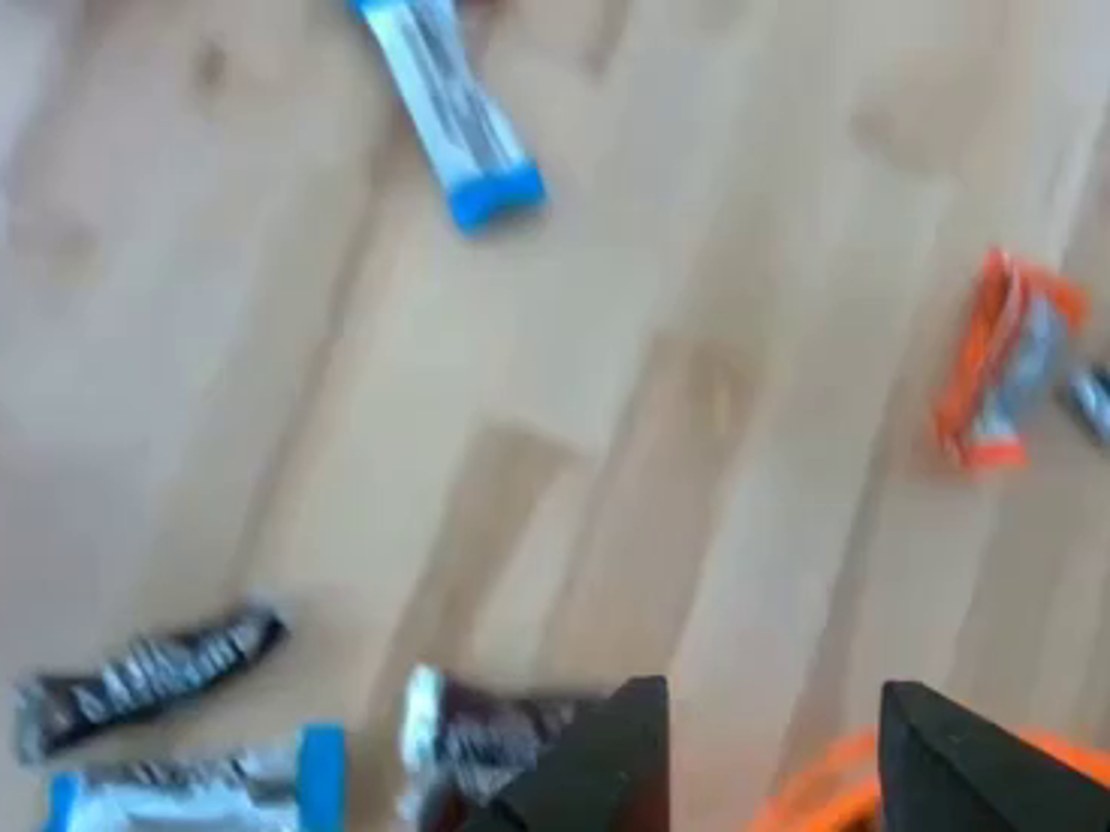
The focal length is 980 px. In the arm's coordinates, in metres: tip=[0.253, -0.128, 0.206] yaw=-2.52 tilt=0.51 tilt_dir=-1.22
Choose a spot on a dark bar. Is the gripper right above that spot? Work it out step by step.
Dark bar: pixel (149, 679)
Where the gripper would land: (630, 703)
Offset right in the image ≈ -0.145 m
Offset up in the image ≈ 0.008 m
Image right, in the arm's axes = (cos(yaw), sin(yaw)) = (cos(-2.52), sin(-2.52)) = (-0.813, -0.582)
Image up, in the arm's axes = (-sin(yaw), cos(yaw)) = (0.582, -0.813)
Move = offset right × image right + offset up × image up = -0.145 × (-0.813, -0.582) + 0.008 × (0.582, -0.813) = (0.123, 0.078) m
Target = tip + move = (0.253, -0.128) + (0.123, 0.078) = (0.376, -0.050) m
Length of the move = √(0.123² + 0.078²) = 0.146 m
Lined up (within 0.02 m)? 0.146 ≥ 0.02, so no
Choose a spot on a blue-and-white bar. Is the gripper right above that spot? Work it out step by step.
Blue-and-white bar: pixel (197, 797)
Where the gripper would land: (630, 703)
Offset right in the image ≈ -0.127 m
Offset up in the image ≈ -0.026 m
Image right, in the arm's axes = (cos(yaw), sin(yaw)) = (cos(-2.52), sin(-2.52)) = (-0.813, -0.582)
Image up, in the arm's axes = (-sin(yaw), cos(yaw)) = (0.582, -0.813)
Move = offset right × image right + offset up × image up = -0.127 × (-0.813, -0.582) + (-0.026) × (0.582, -0.813) = (0.088, 0.095) m
Target = tip + move = (0.253, -0.128) + (0.088, 0.095) = (0.341, -0.033) m
Length of the move = √(0.088² + 0.095²) = 0.129 m
Lined up (within 0.02 m)? 0.129 ≥ 0.02, so no
